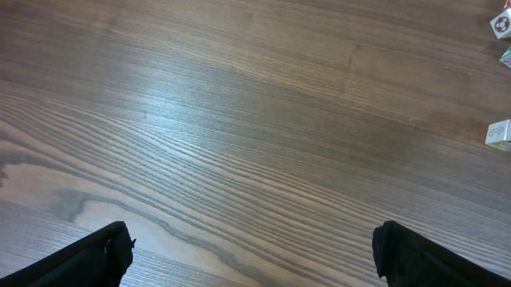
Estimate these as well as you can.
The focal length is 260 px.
**Question:** How far are the tips of the gripper jaws from the cube near (x=499, y=128), in mm?
**Answer:** 418 millimeters.

